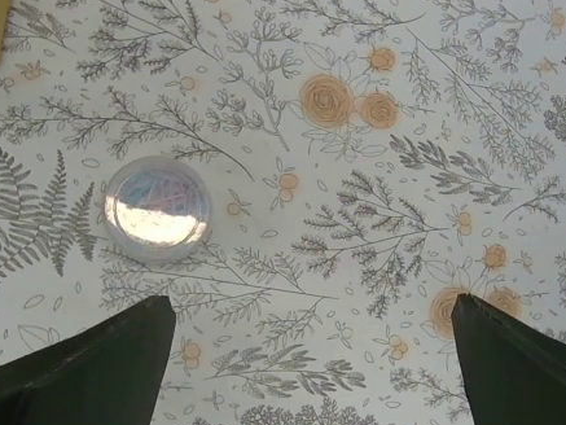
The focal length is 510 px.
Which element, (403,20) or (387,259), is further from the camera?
(403,20)

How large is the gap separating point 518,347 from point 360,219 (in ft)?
0.880

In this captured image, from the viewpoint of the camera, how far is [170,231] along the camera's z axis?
0.957ft

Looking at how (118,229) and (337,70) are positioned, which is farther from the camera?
(337,70)

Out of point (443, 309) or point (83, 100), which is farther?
point (443, 309)

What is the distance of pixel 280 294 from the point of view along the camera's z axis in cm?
34.7

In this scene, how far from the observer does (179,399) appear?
0.326 meters

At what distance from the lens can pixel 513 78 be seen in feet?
1.326

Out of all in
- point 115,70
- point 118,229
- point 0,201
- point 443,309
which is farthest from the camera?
point 443,309

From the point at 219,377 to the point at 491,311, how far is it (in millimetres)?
246

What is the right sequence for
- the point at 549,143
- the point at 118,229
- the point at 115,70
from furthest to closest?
1. the point at 549,143
2. the point at 115,70
3. the point at 118,229

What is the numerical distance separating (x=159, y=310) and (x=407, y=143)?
282mm

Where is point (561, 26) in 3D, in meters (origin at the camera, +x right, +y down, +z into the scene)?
(0.234, -0.157, 0.419)

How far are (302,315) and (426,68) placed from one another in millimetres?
209

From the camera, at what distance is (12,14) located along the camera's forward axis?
0.335 m

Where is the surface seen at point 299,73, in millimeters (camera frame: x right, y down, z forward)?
(12, -99, 368)

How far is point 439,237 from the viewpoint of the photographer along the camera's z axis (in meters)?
0.375

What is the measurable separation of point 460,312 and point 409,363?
0.239m

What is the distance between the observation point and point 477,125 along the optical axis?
0.392 m

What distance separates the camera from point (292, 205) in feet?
1.166

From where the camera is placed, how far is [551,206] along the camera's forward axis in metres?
0.398

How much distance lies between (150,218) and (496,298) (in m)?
0.262

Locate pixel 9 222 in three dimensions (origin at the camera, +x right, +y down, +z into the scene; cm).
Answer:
(-16.6, 0.6, 32.0)
